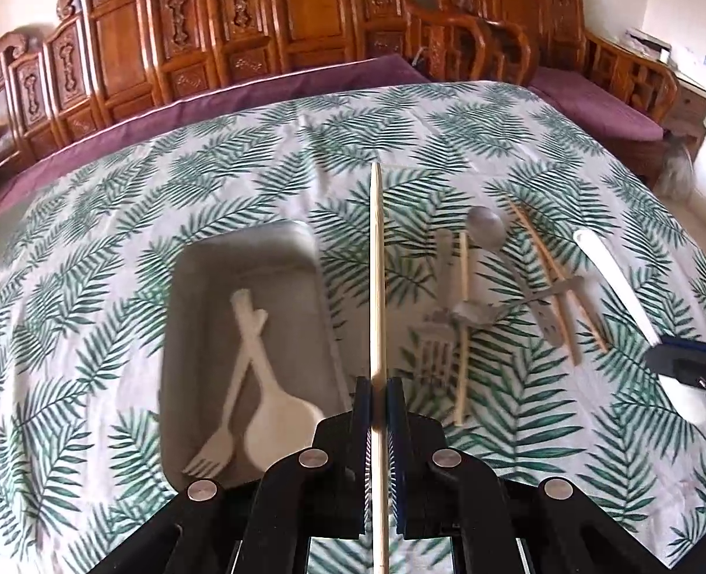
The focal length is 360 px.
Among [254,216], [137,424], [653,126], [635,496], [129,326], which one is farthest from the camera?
[653,126]

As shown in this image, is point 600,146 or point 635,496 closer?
point 635,496

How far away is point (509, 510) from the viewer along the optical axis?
57mm

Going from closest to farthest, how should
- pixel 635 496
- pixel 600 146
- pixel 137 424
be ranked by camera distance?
pixel 635 496, pixel 137 424, pixel 600 146

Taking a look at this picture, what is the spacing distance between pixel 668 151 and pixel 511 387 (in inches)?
66.92

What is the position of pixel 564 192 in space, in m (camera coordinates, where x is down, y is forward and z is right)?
(-0.125, 0.394, 0.269)

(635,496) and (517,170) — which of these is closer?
(635,496)

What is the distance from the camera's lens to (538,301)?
293 millimetres

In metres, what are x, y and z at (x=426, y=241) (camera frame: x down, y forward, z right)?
(-0.045, 0.347, 0.072)

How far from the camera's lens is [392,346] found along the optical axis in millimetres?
277

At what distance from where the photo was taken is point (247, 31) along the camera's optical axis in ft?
3.162

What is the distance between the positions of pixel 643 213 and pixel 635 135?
73.9 centimetres

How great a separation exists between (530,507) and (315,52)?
1333mm

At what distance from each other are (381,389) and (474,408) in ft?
0.505

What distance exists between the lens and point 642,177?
0.936 meters

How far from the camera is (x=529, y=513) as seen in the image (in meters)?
0.061

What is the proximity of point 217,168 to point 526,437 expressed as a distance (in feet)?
1.595

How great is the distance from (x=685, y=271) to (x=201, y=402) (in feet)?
1.783

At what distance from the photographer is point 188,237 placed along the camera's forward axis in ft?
1.238

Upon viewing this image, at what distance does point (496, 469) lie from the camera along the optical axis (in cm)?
20.8

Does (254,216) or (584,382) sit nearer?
(584,382)

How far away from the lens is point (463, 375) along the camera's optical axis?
0.252 meters

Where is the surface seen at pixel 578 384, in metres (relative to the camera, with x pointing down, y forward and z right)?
(0.078, 0.239, 0.180)
